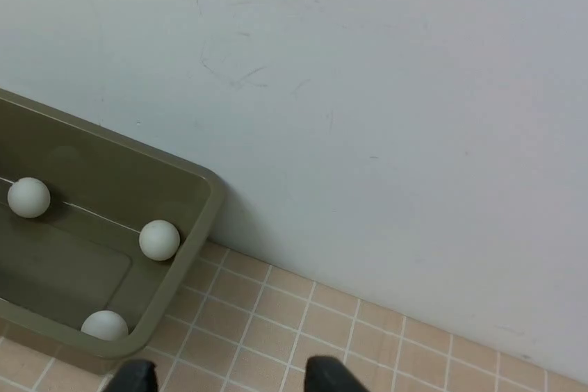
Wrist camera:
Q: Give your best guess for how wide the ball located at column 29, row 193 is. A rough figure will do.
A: 4 centimeters
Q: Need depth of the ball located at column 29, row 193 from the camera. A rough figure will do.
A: 62 centimeters
